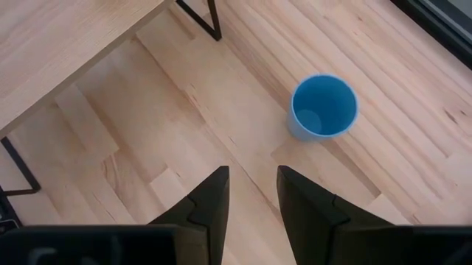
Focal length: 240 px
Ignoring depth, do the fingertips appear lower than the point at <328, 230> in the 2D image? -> No.
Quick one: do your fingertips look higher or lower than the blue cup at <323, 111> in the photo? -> Lower.
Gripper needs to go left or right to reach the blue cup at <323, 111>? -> Right.
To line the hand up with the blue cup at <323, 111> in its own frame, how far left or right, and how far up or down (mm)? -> 126 mm to the right / 41 mm down.
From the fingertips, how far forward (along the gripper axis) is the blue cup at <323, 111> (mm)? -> ~259 mm.
